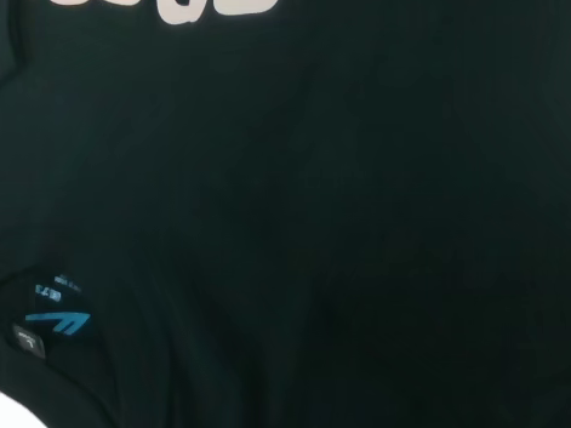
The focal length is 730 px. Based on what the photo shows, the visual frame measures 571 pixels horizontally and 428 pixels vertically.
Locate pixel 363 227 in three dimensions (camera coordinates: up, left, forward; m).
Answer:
(-0.004, -0.025, 0.238)

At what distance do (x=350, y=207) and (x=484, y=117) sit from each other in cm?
5.1

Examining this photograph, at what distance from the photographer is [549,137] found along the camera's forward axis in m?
0.206

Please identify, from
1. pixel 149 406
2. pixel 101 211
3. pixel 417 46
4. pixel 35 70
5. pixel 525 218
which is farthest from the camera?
pixel 35 70

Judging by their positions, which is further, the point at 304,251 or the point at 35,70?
the point at 35,70

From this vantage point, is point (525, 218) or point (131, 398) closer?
point (525, 218)

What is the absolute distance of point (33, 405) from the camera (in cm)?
32.5

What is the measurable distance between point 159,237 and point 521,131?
149 mm

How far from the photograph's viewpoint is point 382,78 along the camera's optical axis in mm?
244

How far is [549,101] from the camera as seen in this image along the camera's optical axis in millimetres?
208

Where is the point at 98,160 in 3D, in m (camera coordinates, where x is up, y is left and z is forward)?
(0.024, 0.082, 0.327)

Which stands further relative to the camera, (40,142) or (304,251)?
(40,142)

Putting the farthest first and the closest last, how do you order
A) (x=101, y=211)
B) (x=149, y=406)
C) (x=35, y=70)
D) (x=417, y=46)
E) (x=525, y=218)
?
(x=35, y=70), (x=101, y=211), (x=149, y=406), (x=417, y=46), (x=525, y=218)

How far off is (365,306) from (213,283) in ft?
0.217

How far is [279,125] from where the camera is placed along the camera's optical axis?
26.8cm

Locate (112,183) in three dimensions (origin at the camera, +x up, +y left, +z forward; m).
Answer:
(0.013, 0.075, 0.319)

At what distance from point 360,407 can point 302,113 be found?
104 mm

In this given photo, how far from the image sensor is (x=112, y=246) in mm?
312

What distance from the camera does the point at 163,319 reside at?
0.937ft

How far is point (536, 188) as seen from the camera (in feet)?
0.677

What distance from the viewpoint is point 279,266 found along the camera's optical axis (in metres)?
0.256

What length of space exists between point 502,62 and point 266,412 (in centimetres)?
13.6
